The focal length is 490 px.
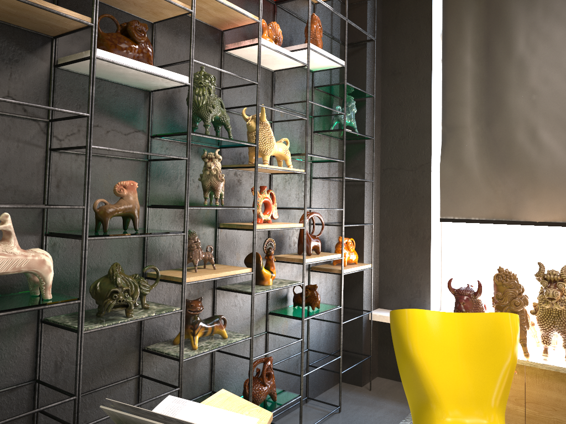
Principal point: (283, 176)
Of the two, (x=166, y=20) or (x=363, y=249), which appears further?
(x=363, y=249)

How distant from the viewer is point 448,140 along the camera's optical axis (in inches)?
151

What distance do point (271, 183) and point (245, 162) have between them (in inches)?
11.1

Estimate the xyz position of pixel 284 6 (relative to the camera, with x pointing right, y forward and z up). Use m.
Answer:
(0.01, 3.32, 1.16)

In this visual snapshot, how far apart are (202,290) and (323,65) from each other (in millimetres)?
1782

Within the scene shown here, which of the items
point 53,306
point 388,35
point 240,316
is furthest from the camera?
point 388,35

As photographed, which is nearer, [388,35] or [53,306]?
[53,306]

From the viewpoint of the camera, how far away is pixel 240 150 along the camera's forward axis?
2913mm

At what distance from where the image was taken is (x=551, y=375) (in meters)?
2.81

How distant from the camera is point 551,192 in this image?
339cm

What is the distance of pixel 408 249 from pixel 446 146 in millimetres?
876

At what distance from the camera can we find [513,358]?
240 centimetres

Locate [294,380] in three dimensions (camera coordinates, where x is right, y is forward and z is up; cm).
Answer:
(8, 336, -141)

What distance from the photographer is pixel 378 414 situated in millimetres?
3325

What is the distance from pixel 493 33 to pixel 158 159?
2758mm

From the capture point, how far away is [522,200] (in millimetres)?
3501

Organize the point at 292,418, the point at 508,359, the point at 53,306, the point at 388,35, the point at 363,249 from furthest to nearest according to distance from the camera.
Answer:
1. the point at 388,35
2. the point at 363,249
3. the point at 292,418
4. the point at 508,359
5. the point at 53,306

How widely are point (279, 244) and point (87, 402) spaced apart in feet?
4.94

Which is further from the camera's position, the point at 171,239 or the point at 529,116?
the point at 529,116

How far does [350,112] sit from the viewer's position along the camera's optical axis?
372 centimetres

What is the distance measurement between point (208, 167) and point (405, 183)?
2.14m

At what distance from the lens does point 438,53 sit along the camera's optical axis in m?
4.07

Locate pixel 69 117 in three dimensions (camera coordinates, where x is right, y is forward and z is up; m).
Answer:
(-0.81, 1.85, 0.22)
